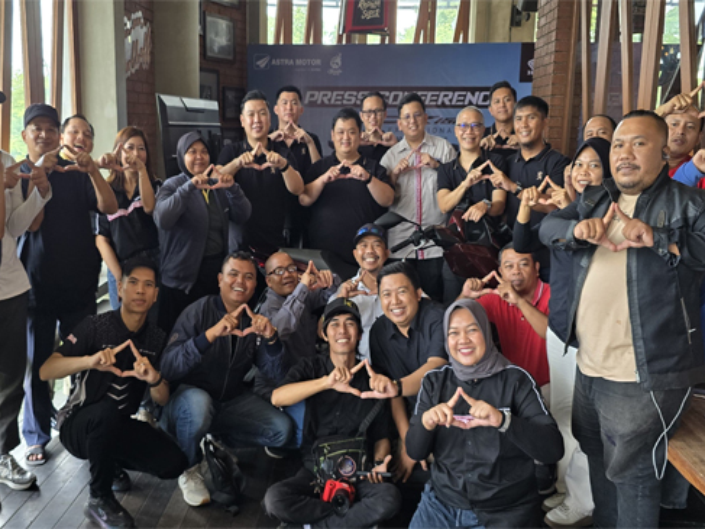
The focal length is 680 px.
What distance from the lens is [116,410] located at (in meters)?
3.02

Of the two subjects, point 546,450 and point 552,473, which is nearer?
point 546,450

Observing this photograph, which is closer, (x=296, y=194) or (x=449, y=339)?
(x=449, y=339)

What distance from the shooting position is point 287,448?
352cm

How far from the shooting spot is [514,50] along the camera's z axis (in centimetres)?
882

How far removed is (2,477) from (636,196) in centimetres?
306

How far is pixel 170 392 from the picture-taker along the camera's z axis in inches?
130

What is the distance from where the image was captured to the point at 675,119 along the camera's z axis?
3188 millimetres

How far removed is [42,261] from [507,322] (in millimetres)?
2379

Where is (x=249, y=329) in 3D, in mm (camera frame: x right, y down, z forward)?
(-484, 306, 3185)

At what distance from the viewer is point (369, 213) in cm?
403

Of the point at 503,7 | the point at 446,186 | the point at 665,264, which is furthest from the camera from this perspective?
the point at 503,7

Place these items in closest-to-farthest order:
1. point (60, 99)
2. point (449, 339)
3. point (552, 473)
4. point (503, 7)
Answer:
point (449, 339)
point (552, 473)
point (60, 99)
point (503, 7)

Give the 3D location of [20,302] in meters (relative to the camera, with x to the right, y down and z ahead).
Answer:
(-1.60, 0.18, 3.18)

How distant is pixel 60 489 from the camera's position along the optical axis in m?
3.25

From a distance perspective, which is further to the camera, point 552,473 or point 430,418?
point 552,473

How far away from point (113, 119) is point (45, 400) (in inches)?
139

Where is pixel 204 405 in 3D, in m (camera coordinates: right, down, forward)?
(-0.70, 0.66, 3.19)

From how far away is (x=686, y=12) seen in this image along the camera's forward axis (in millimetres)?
3824

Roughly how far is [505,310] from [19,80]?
4034 millimetres

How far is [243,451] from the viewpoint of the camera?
3770mm

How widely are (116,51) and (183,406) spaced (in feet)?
14.0

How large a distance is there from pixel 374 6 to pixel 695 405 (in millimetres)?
8071
